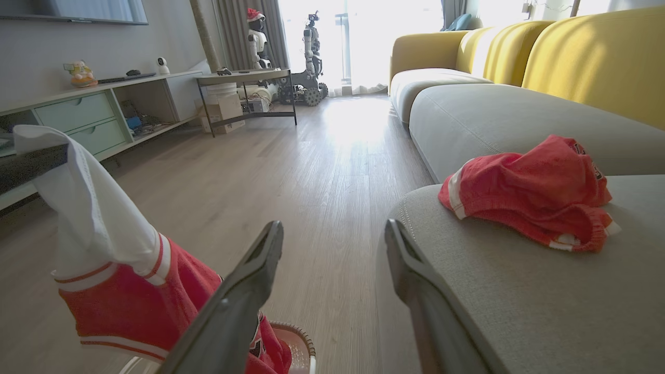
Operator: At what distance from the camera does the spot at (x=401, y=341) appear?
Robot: I'd say 314 mm.
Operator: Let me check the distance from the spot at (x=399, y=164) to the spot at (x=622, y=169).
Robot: 955 mm
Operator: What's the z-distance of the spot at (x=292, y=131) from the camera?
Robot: It's 2290 mm away.
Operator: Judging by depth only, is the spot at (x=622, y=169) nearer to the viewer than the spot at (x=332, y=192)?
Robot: Yes.
